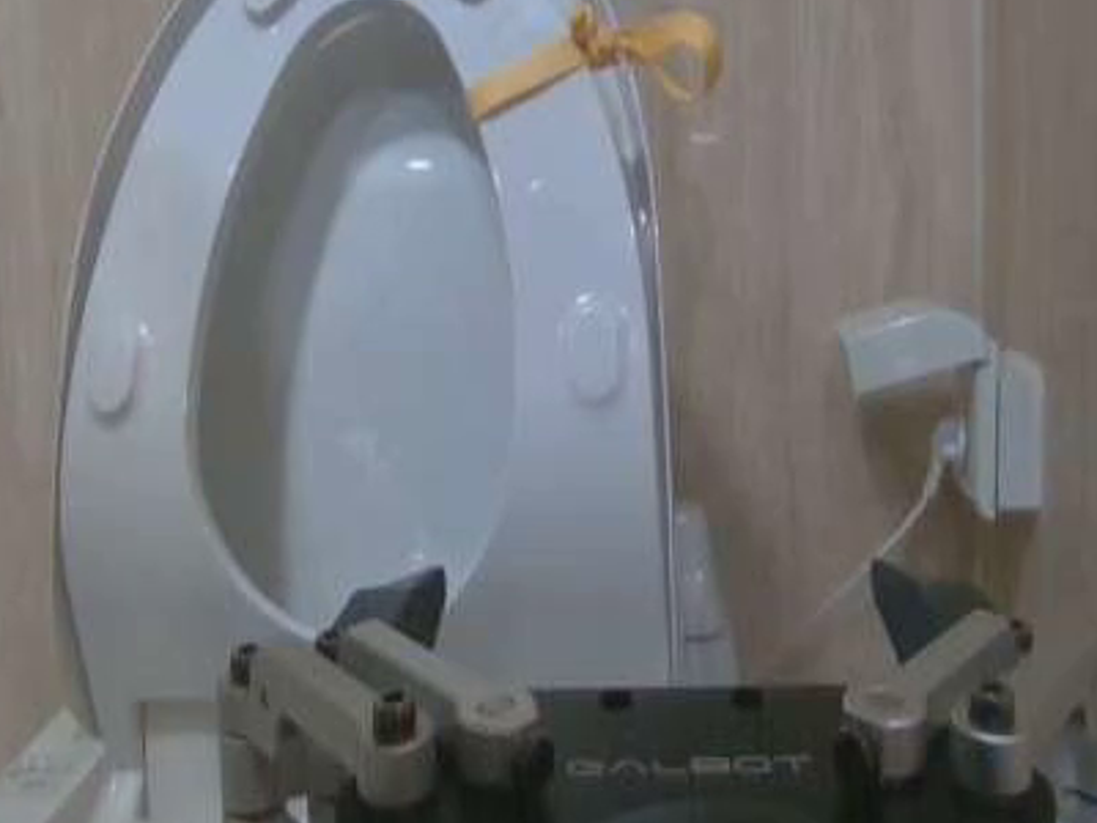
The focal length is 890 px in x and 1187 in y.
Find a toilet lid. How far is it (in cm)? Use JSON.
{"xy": [360, 336], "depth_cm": 60.6}
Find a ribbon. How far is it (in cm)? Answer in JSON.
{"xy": [670, 34], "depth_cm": 52.3}
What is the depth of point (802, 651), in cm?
85.1
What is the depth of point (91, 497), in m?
0.531
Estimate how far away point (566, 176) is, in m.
0.533
